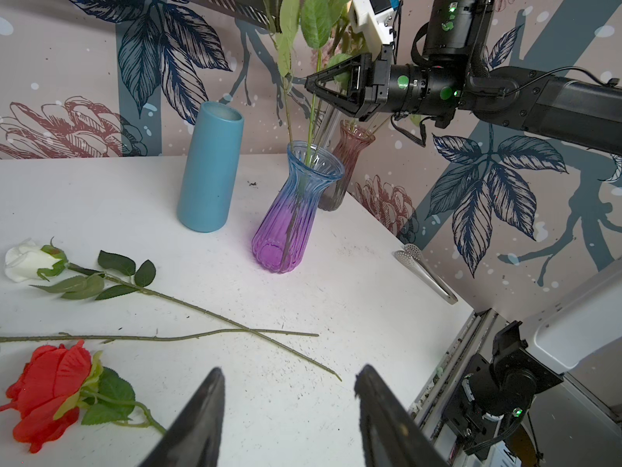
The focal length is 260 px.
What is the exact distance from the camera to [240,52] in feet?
2.05

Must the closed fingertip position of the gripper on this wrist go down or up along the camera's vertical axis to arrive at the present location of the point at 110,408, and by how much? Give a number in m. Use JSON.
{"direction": "down", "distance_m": 0.123}

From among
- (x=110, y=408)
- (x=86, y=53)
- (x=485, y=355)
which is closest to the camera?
(x=110, y=408)

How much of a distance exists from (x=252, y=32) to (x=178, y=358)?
0.67 m

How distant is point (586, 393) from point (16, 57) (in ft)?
4.18

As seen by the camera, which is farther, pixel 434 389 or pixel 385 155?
pixel 385 155

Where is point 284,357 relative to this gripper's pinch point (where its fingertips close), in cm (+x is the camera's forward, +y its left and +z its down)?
(31.0, 3.4, 12.8)

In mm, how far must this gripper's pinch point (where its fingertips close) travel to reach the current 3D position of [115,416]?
278

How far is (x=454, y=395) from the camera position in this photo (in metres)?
0.48

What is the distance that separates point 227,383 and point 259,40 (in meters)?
0.70

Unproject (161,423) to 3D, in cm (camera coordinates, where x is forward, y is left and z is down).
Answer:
(28.9, 17.1, 20.1)

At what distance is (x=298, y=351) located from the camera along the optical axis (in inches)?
16.63

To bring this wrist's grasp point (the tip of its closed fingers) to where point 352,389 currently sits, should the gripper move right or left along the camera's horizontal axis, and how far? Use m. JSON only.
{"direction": "right", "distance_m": 0.071}

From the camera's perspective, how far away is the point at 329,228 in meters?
0.70

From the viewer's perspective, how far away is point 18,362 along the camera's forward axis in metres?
0.27

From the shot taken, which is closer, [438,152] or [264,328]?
[264,328]

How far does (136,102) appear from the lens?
1.770 ft

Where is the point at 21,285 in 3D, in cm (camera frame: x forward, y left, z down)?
(31.6, 38.2, 6.4)

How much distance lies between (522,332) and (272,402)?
37.8 cm

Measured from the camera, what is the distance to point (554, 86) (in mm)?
301

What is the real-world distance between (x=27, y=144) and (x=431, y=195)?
94.5 centimetres

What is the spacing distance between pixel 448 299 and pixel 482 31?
0.55 meters

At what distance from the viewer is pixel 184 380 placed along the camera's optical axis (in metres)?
0.33

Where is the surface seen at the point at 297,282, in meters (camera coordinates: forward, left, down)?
(0.525, 0.028, 0.090)

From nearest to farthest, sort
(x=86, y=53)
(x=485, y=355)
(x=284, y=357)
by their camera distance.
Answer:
(x=284, y=357)
(x=86, y=53)
(x=485, y=355)

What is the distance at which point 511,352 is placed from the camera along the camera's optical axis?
1.358 ft

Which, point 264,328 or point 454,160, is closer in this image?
point 264,328
